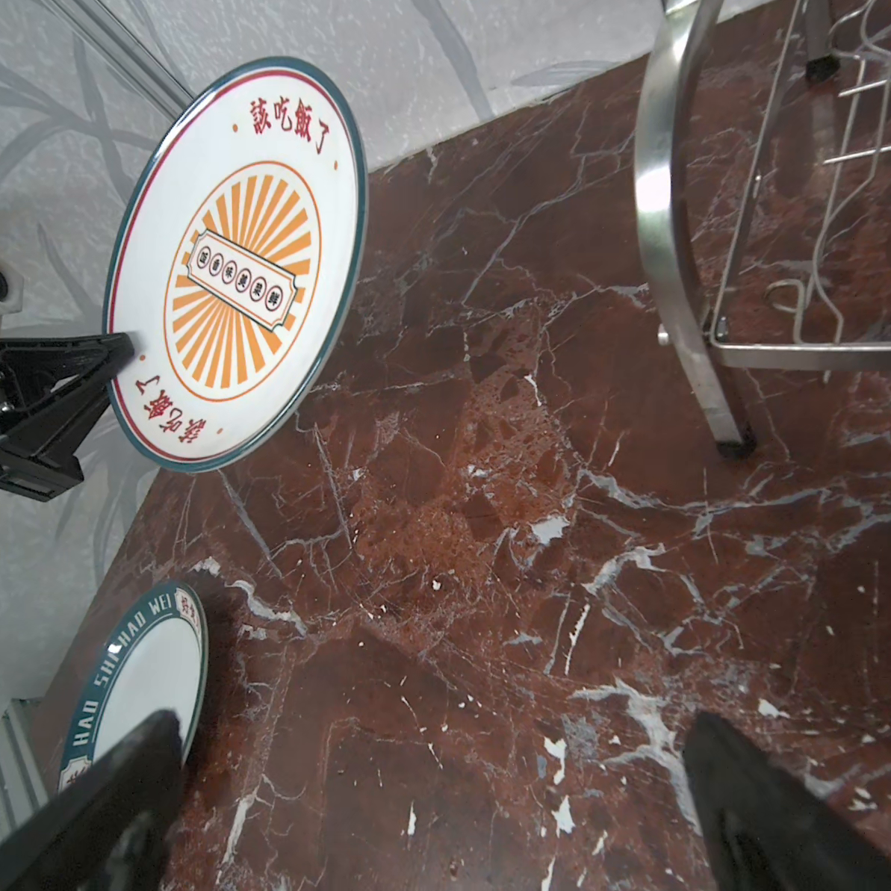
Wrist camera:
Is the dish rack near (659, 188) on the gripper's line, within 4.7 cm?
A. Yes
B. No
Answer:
B
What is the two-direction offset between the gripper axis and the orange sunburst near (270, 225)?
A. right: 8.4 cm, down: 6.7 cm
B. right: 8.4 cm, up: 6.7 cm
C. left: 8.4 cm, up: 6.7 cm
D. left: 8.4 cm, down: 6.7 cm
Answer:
C
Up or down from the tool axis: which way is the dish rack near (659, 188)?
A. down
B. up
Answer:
B
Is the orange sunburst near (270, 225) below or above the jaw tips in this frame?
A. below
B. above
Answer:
B
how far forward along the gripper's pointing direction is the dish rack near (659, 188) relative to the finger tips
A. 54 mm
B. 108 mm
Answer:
B
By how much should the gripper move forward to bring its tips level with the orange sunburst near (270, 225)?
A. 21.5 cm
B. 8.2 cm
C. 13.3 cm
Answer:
A
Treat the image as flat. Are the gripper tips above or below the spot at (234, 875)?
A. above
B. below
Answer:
A
